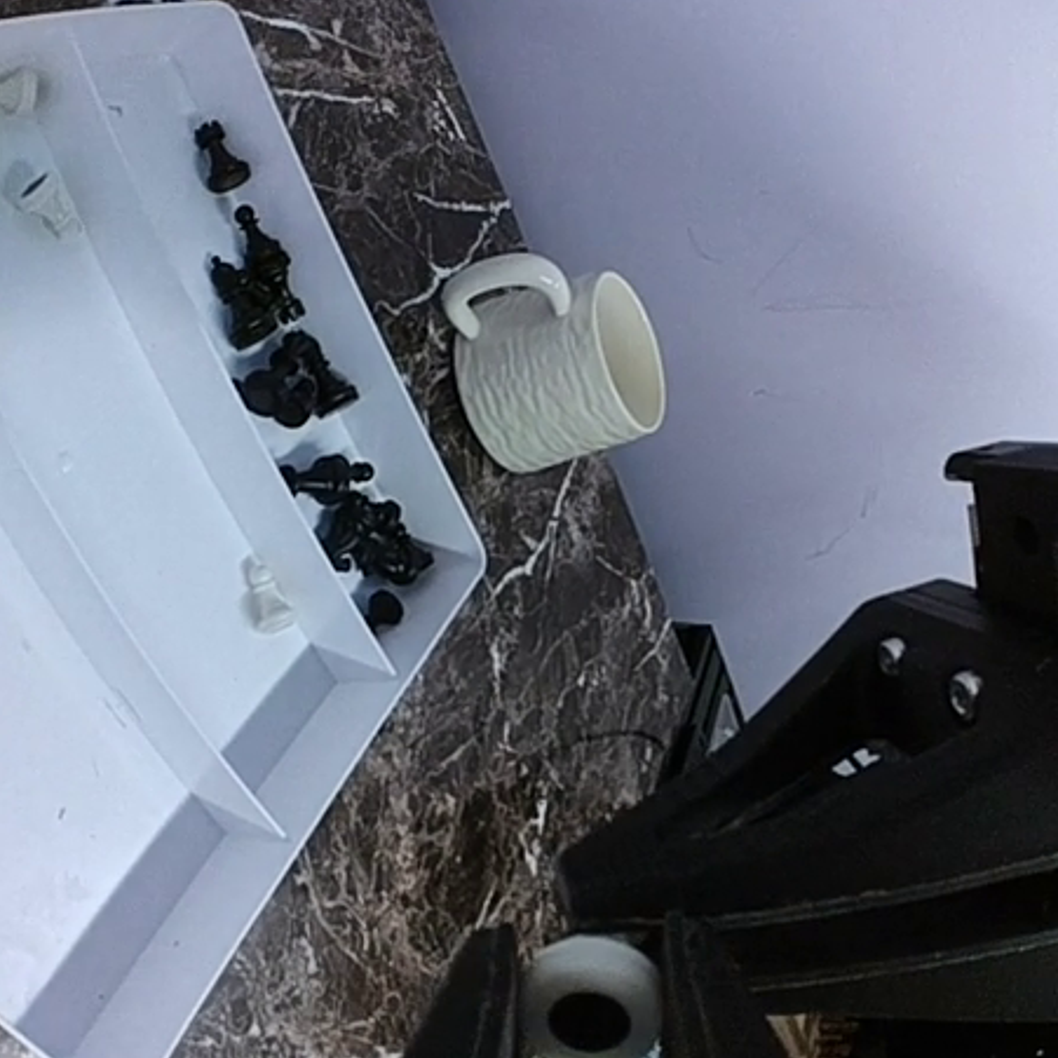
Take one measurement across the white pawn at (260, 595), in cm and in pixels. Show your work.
True size: about 2.5 cm
Edges: (246, 570), (280, 629)
Size in pixels = sqrt((280 - 246)^2 + (629 - 570)^2) = 68 px
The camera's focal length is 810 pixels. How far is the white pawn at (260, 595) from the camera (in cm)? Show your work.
Distance = focal length * true size / size in pixels = 810 * 2.5 / 68 = 29.8 cm
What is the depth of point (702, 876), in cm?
9.7
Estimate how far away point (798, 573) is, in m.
0.678
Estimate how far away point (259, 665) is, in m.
0.270
